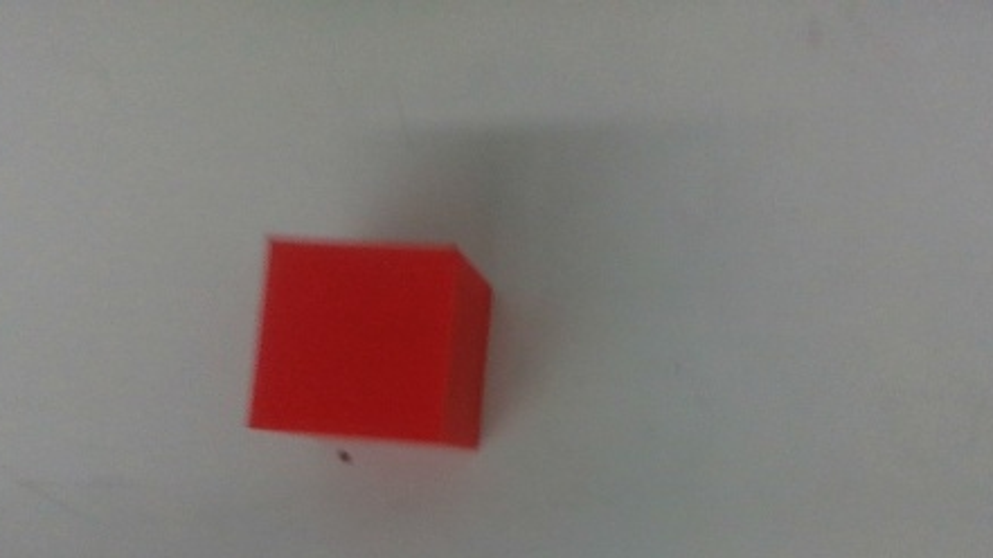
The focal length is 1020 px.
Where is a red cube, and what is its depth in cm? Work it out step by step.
Location: (374, 307)
Endpoints: (363, 435), (380, 245)
Span in pixels = √((380 − 363)² + (435 − 245)²) = 191 px
Physical span ≈ 4.8 cm
Depth = focal length × physical span ÷ span in pixels = 1020 × 4.8 ÷ 191 = 25.6 cm
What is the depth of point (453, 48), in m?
0.306
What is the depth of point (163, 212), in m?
0.315
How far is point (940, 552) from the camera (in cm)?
27.9
